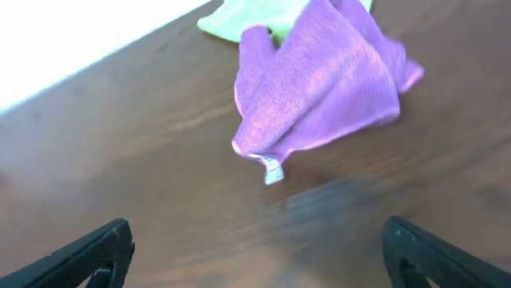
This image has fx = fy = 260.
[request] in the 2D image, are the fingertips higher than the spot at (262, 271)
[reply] Yes
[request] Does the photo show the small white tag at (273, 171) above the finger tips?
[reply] Yes
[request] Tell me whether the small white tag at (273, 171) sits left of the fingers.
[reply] No
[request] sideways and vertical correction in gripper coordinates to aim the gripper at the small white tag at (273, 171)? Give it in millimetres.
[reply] Right by 17 mm / down by 49 mm
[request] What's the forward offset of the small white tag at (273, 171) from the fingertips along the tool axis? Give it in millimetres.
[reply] 130 mm
